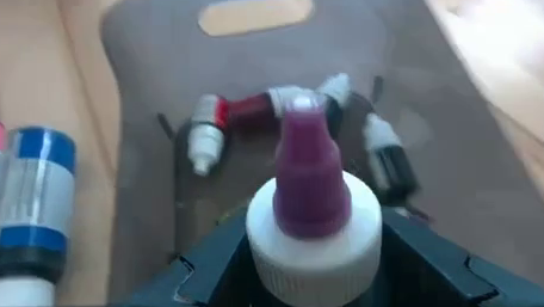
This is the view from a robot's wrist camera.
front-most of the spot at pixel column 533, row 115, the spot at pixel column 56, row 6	the spot at pixel column 533, row 115
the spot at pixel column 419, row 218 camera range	186 millimetres
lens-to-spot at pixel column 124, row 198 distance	213 millimetres
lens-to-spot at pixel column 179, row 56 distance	274 millimetres
